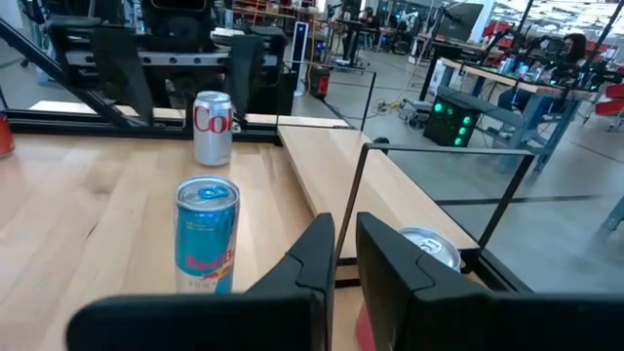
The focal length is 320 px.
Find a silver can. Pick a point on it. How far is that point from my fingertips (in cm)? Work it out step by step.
Where the fingertips would meet: at (342, 228), depth ≈ 10.9 cm
Silver can: at (423, 237), depth ≈ 27.0 cm
Ahead = object depth − fingertip depth = 27.0 − 10.9 = 16.1 cm
Right of the fingertips ≈ 8.5 cm
Down from the fingertips ≈ 3.5 cm
Straight-line distance = √(ahead² + right² + down²) = √(16.1² + 8.5² + 3.5²) = 18.5 cm
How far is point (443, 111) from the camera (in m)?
3.388
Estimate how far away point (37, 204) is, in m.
0.411
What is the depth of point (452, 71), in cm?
369.4
